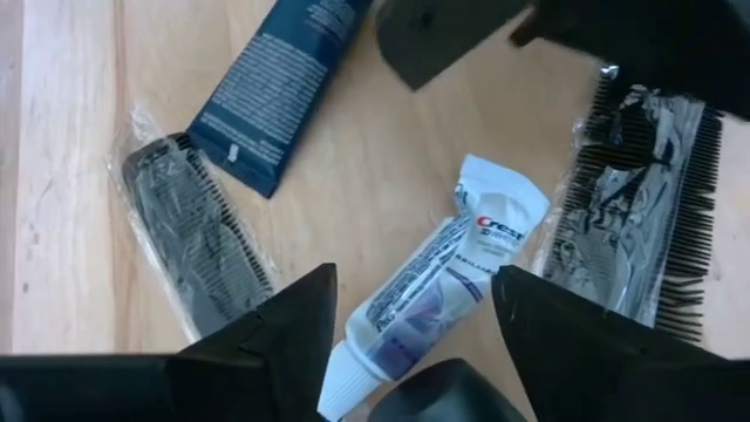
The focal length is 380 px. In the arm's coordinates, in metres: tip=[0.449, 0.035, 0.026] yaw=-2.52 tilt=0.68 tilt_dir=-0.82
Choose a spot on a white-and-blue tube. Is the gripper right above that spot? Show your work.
White-and-blue tube: pixel (436, 279)
Spot straight below the gripper: (415, 284)
Error right in the picture ≈ 0.006 m
Error up in the picture ≈ 0.000 m
Picture right, in the arm's axes = (cos(yaw), sin(yaw)) = (cos(-2.52), sin(-2.52)) = (-0.813, -0.582)
Picture up, in the arm's axes = (-sin(yaw), cos(yaw)) = (0.582, -0.813)
Move = error right × picture right + error up × picture up = 0.006 × (-0.813, -0.582) + 0.000 × (0.582, -0.813) = (-0.005, -0.003) m
Goal = tip + move = (0.449, 0.035) + (-0.005, -0.003) = (0.444, 0.032) m
Distance to move = √((-0.005)² + (-0.003)²) = 0.006 m
Lined up (within 0.02 m)? 0.006 < 0.02, so yes
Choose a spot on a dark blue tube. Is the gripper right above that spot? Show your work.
Dark blue tube: pixel (283, 84)
Spot straight below the gripper: (415, 284)
Error right in the picture ≈ -0.046 m
Error up in the picture ≈ 0.071 m
Picture right, in the arm's axes = (cos(yaw), sin(yaw)) = (cos(-2.52), sin(-2.52)) = (-0.813, -0.582)
Picture up, in the arm's axes = (-sin(yaw), cos(yaw)) = (0.582, -0.813)
Move = error right × picture right + error up × picture up = -0.046 × (-0.813, -0.582) + 0.071 × (0.582, -0.813) = (0.079, -0.031) m
Goal = tip + move = (0.449, 0.035) + (0.079, -0.031) = (0.528, 0.004) m
Distance to move = √(0.079² + (-0.031)²) = 0.085 m
Lined up (within 0.02 m)? 0.085 ≥ 0.02, so no
